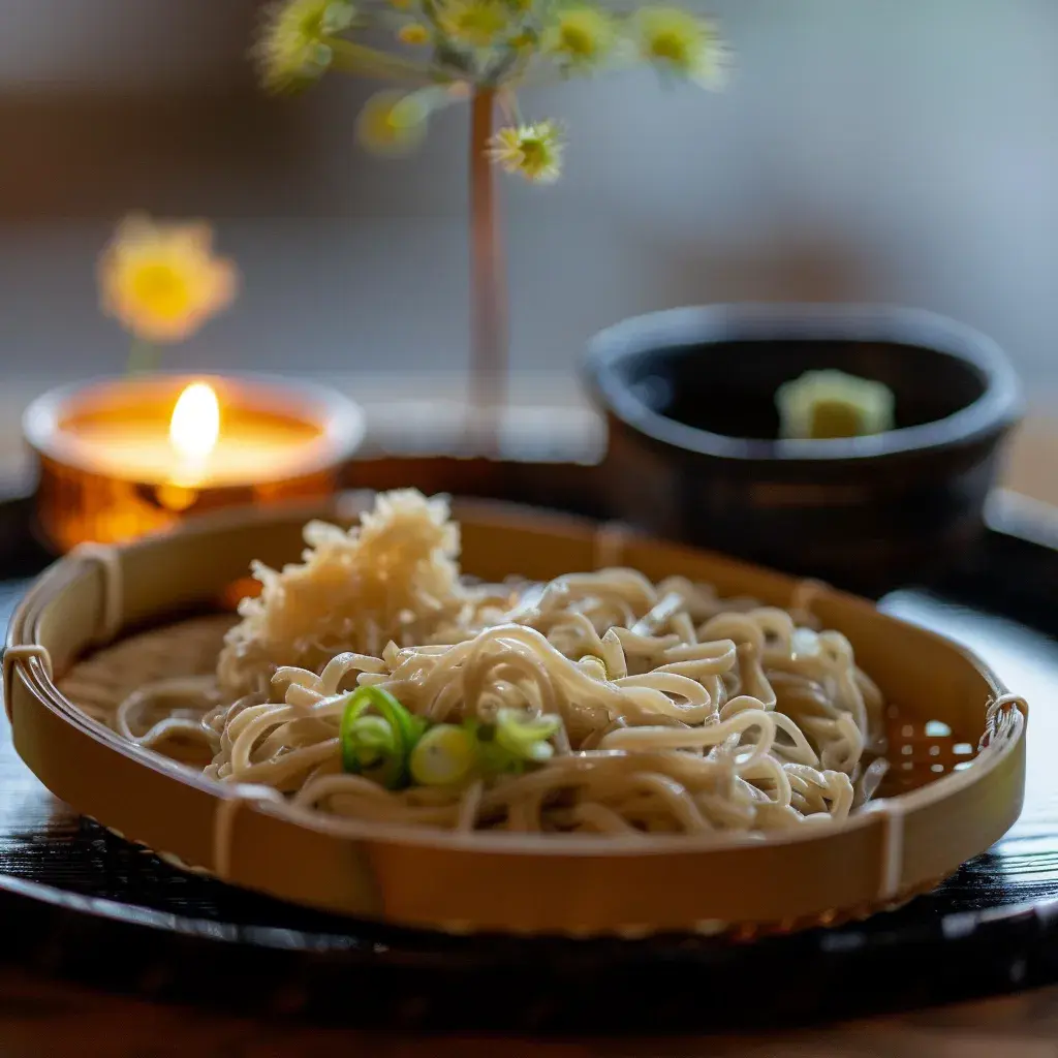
(1) how far away is the sliced green onion at (378, 737) from the camera in this shot
Solution: Estimated at 408 mm.
(2) In this picture, how far from the camera is the black bowl rim at (806, 324)?
Solution: It's about 586 mm away.
(3) distance from camera to the flower stem at (486, 282)?
Solution: Around 590 mm.
(4) Range to the copper candle holder?
Solution: Around 574 mm.
(5) Is the dark dipping sauce bowl nearer to the point the photo was taken from than the soba noodle? (yes/no)
Solution: no
